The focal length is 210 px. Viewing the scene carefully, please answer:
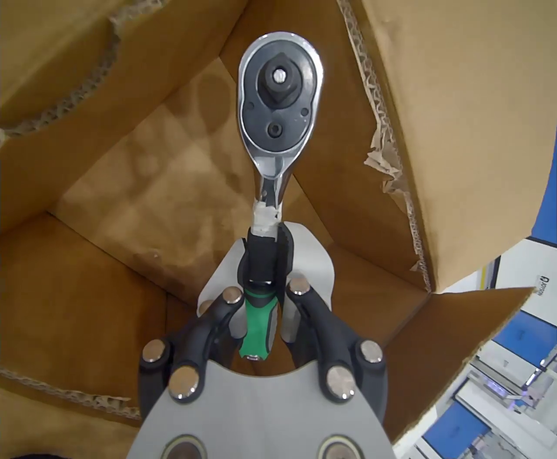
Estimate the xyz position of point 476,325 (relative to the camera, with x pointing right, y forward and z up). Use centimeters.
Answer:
(16.5, 15.8, -7.6)

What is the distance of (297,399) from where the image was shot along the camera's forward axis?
0.181ft

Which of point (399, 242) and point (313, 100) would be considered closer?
point (313, 100)

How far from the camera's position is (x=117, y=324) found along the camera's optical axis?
17.4 cm

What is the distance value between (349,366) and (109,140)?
227 mm

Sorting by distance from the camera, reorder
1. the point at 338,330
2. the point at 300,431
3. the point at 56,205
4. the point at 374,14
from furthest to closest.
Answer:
the point at 56,205 > the point at 374,14 > the point at 338,330 > the point at 300,431

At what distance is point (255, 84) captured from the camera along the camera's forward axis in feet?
0.28

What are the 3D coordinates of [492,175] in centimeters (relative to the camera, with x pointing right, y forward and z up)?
(17.3, 15.0, 4.3)

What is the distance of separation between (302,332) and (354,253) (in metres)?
0.27

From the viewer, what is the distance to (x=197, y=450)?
0.05 metres

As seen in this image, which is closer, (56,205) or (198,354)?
(198,354)

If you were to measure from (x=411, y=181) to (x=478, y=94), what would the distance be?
2.58 inches

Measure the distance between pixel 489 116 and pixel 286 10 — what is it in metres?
0.15

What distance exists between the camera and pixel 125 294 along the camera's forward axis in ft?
0.68

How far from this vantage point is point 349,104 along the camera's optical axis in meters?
0.14

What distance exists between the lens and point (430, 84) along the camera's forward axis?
0.368ft

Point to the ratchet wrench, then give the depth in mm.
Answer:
(279, 87), 80 mm

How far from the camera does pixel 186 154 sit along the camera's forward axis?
0.23 m
